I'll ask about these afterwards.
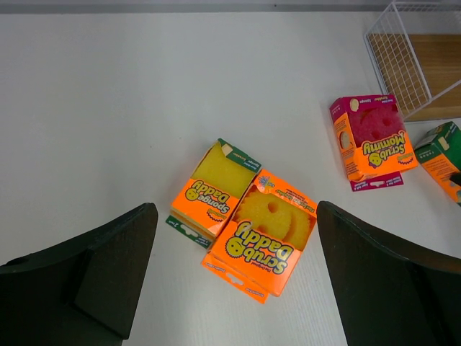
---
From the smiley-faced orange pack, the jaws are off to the left as seen in the photo.
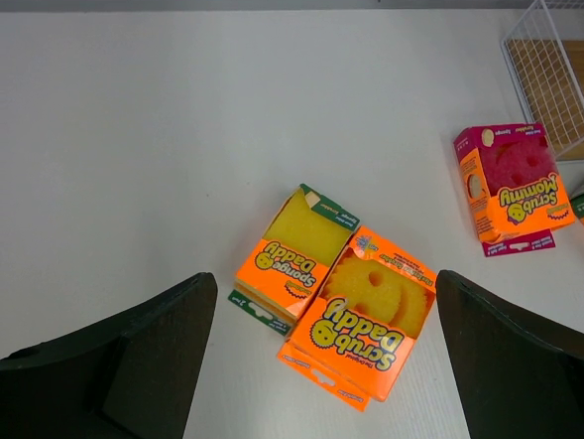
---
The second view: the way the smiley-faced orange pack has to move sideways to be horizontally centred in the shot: left.
